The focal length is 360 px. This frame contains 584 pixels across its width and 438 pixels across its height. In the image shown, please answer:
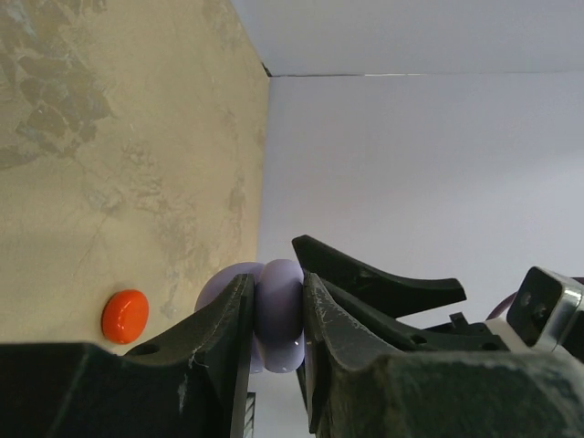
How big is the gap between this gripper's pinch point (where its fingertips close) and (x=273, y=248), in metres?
0.65

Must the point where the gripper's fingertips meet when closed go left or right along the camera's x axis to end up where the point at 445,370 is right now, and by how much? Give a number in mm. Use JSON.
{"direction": "right", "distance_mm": 22}

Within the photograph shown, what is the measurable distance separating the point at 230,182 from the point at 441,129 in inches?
18.83

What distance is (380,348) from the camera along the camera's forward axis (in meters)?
0.07

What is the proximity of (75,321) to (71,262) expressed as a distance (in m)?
0.05

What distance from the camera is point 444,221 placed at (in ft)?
2.45

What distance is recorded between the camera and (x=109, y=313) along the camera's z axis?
304mm

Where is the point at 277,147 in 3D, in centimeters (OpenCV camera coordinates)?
(-4.3, -17.1, 81.4)

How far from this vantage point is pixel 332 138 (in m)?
0.80

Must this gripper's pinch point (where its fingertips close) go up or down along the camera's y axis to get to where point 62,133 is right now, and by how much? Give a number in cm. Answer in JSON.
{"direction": "up", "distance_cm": 8.9}

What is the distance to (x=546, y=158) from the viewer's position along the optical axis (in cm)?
73.2

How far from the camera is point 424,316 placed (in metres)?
0.73

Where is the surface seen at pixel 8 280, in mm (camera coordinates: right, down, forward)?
(-182, 37, 222)

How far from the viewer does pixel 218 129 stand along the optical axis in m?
0.53

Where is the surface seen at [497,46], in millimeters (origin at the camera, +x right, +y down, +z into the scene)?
(388, -338, 677)

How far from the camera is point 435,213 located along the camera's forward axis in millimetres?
751

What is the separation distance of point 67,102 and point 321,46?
56.9 centimetres

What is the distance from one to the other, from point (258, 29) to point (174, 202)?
16.56 inches

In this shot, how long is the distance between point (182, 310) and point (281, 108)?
0.54 meters

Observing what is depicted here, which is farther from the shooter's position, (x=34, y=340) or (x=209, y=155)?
(x=209, y=155)

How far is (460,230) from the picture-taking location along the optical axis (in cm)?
74.0

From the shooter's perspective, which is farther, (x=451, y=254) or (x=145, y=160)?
(x=451, y=254)

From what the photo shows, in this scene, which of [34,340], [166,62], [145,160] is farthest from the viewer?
[166,62]

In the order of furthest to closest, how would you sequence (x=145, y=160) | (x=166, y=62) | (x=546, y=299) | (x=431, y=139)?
(x=431, y=139)
(x=166, y=62)
(x=145, y=160)
(x=546, y=299)

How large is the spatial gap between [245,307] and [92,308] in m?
0.24

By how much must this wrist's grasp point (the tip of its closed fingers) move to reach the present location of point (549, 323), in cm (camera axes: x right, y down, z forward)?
(14.3, 2.9, 3.9)
